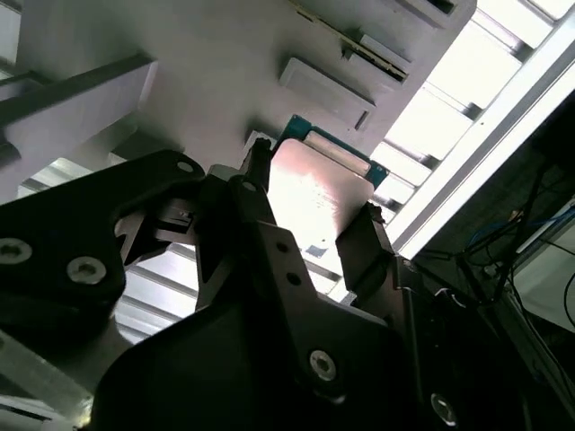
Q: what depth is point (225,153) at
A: ~0.237 m
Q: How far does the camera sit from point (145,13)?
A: ~0.196 m
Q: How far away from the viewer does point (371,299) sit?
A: ~0.118 m
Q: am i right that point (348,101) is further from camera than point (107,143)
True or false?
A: False
